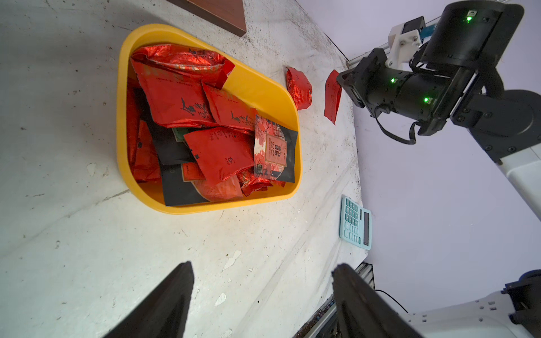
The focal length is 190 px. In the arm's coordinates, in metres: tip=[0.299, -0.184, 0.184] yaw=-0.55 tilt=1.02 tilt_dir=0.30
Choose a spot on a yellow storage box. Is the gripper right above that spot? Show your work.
Yellow storage box: pixel (123, 117)
Spot straight below the gripper: (154, 242)
Gap right in the picture ≈ -0.054 m
Gap up in the picture ≈ 0.094 m
Picture right, in the arm's axes = (cos(yaw), sin(yaw)) = (cos(-0.55), sin(-0.55)) = (0.853, -0.523)
Picture up, in the arm's axes = (-sin(yaw), cos(yaw)) = (0.523, 0.853)
Move = gap right * picture right + gap up * picture up = -0.054 * (0.853, -0.523) + 0.094 * (0.523, 0.853) = (0.003, 0.108) m
New position = tip + move = (0.299, -0.184) + (0.003, 0.108) = (0.302, -0.076) m
Distance to move = sqrt(0.003^2 + 0.108^2) = 0.108 m
Lined up (within 0.02 m)? 0.108 >= 0.02, so no
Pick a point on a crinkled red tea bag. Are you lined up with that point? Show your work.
Crinkled red tea bag: pixel (298, 88)
Spot straight below the gripper: (154, 242)
Gap right in the picture ≈ 0.240 m
Gap up in the picture ≈ 0.275 m
Picture right, in the arm's axes = (cos(yaw), sin(yaw)) = (cos(-0.55), sin(-0.55)) = (0.853, -0.523)
Picture up, in the arm's axes = (-sin(yaw), cos(yaw)) = (0.523, 0.853)
Move = gap right * picture right + gap up * picture up = 0.240 * (0.853, -0.523) + 0.275 * (0.523, 0.853) = (0.349, 0.109) m
New position = tip + move = (0.299, -0.184) + (0.349, 0.109) = (0.648, -0.075) m
Distance to move = sqrt(0.349^2 + 0.109^2) = 0.366 m
Lined up (within 0.02 m)? 0.366 >= 0.02, so no
